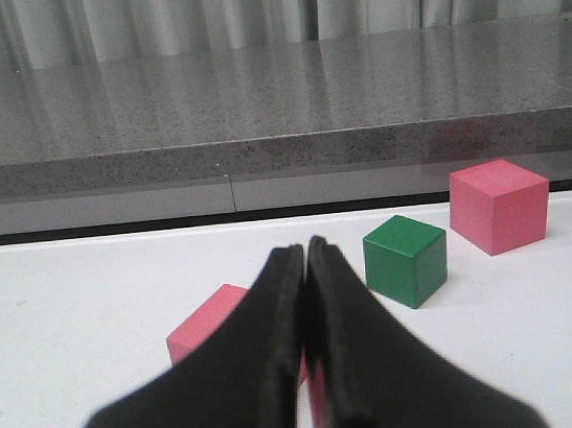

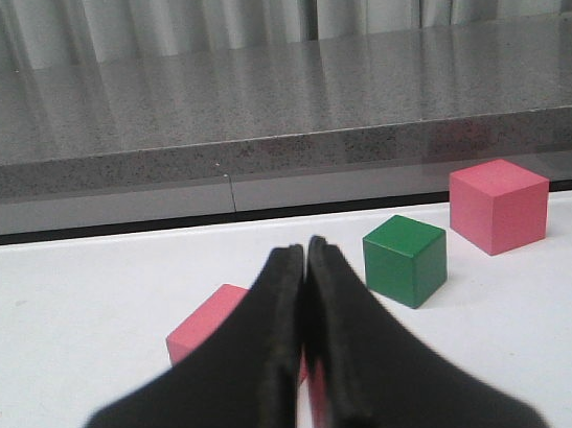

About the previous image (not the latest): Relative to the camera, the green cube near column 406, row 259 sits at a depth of 15 in.
